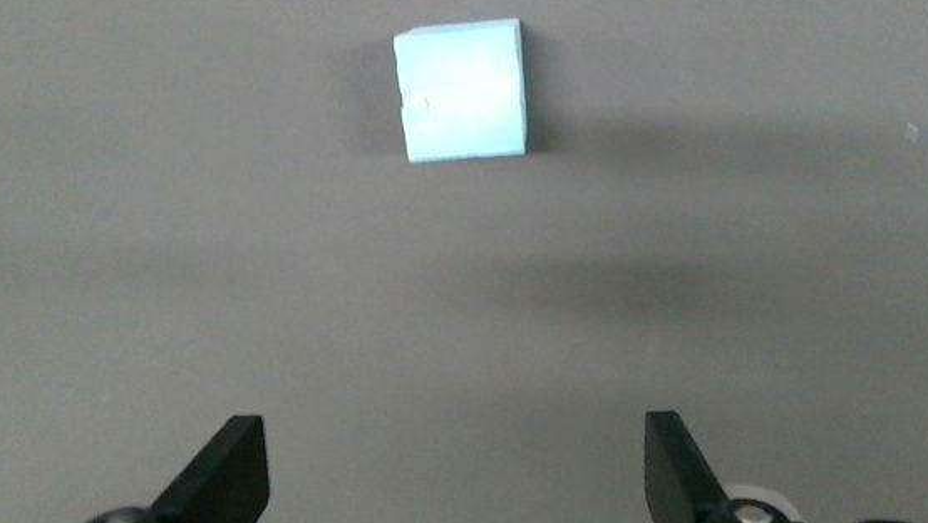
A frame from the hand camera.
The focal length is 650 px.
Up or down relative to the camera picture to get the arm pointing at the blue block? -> Go up.
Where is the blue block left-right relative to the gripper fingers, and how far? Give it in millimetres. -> About 10 mm to the left.
